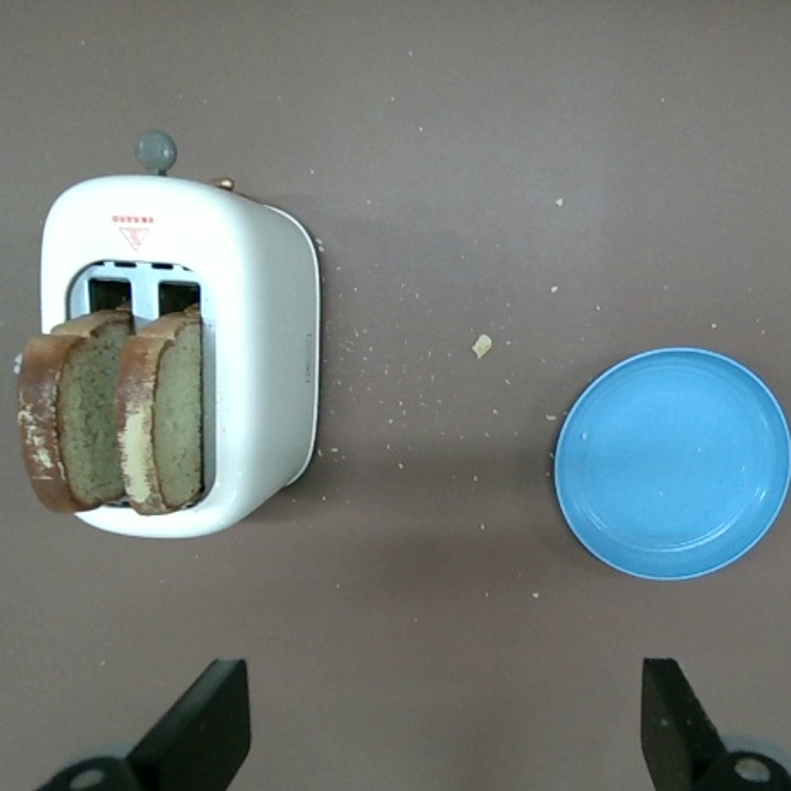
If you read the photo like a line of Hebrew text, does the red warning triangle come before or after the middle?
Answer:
after
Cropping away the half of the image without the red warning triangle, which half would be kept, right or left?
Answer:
left
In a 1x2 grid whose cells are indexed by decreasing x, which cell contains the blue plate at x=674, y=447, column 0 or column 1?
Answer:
column 0
